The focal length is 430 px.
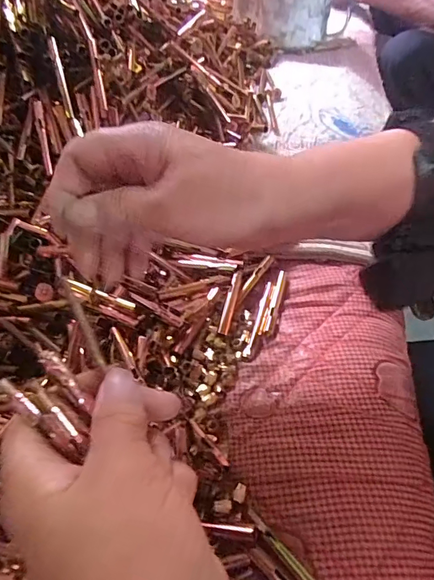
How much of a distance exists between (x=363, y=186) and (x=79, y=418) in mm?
172

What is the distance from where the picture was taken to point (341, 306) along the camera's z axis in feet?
1.035

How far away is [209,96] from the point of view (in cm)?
42.8

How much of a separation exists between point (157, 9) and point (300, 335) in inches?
14.05

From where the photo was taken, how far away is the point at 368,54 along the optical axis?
25.87 inches

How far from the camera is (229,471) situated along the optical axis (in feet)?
0.784

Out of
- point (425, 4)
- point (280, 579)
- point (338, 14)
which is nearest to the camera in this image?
point (280, 579)

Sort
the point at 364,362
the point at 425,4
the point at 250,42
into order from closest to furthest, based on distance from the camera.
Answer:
the point at 364,362
the point at 250,42
the point at 425,4

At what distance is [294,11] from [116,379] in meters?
0.593

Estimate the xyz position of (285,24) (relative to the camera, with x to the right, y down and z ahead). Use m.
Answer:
(0.093, -0.359, 0.595)

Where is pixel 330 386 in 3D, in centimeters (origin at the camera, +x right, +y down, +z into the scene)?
(7.1, 6.0, 26.6)

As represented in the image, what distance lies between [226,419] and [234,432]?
1.0 centimetres

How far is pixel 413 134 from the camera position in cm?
22.6

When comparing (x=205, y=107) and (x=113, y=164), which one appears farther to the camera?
(x=205, y=107)

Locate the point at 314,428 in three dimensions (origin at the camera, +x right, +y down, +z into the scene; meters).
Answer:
(0.057, 0.081, 0.249)

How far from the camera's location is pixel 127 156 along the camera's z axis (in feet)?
0.694

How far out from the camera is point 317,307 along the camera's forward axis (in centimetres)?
31.6

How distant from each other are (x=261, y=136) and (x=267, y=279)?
0.188 meters

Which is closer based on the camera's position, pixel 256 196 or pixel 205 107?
pixel 256 196

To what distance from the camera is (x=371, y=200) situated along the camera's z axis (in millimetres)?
220

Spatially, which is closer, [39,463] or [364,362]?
[39,463]

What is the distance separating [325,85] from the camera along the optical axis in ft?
1.688

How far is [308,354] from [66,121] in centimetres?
26.4
